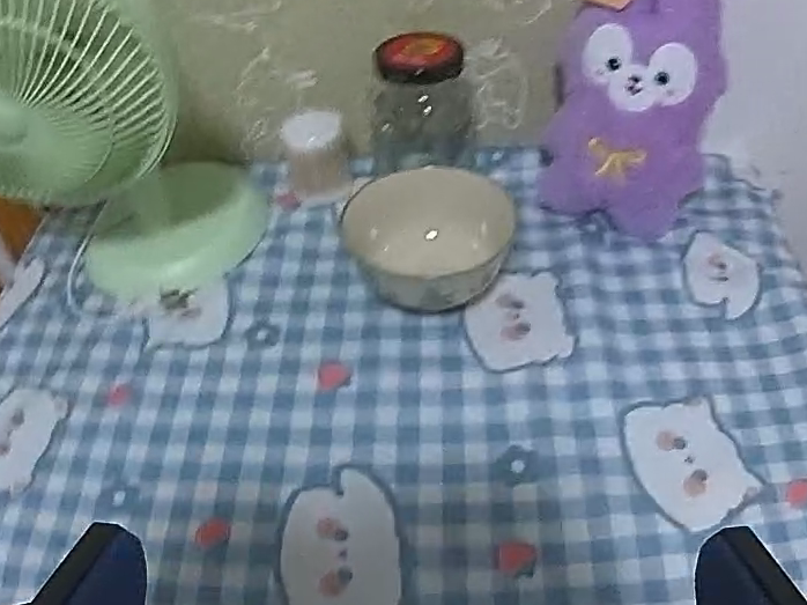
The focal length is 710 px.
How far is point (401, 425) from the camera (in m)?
0.469
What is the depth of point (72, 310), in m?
0.557
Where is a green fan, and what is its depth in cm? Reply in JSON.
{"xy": [29, 60], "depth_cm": 34.8}
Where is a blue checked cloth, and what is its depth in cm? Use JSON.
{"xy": [453, 519], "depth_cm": 42.0}
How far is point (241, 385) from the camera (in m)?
0.497
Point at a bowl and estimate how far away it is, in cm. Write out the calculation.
Position in the image: (427, 233)
Edge pixels: (353, 258), (516, 217)
Size in the image = sqrt((516 - 353)^2 + (258 - 217)^2) = 168 px
Actual size ≈ 12.1 cm
Distance from the camera = focal length * actual size / size in the image = 710 * 12.1 / 168 = 51.1 cm
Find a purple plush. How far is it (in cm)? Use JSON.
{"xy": [639, 71], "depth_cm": 50.5}
